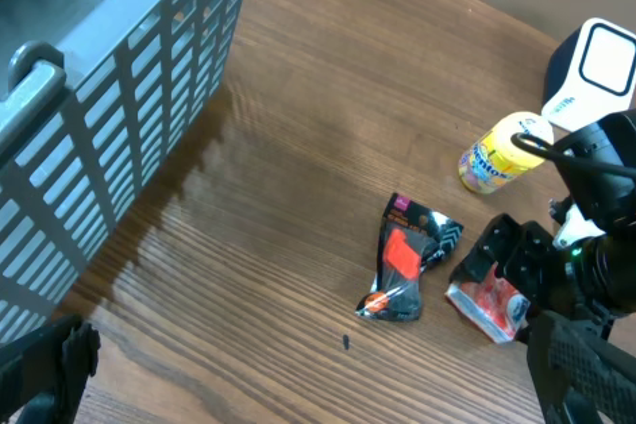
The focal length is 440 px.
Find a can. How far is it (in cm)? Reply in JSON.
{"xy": [494, 161], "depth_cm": 45.0}
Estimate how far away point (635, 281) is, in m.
0.28
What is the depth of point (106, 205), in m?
0.30
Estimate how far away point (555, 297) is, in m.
0.33
